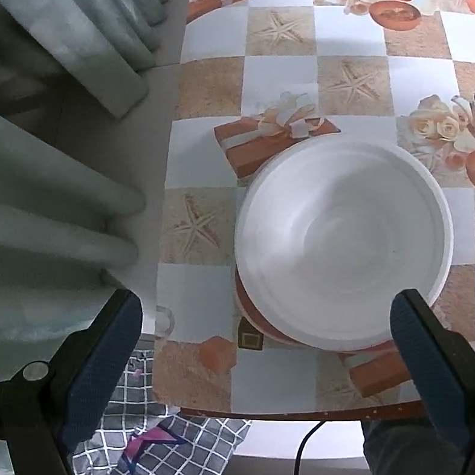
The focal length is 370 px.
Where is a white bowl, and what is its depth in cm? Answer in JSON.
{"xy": [344, 244], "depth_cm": 25.8}
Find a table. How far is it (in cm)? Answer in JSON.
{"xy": [396, 87], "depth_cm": 30.2}
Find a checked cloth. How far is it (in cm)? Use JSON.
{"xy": [166, 455], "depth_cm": 58.6}
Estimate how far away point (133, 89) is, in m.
0.891
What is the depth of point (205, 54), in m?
0.330
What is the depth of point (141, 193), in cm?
90.0
